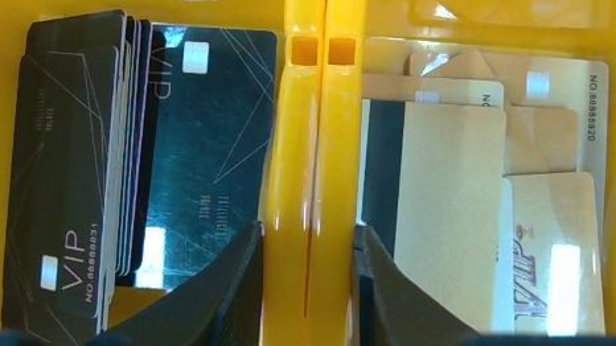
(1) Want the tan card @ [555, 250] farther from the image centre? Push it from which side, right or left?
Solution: left
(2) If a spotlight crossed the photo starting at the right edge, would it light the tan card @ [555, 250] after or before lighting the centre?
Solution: before
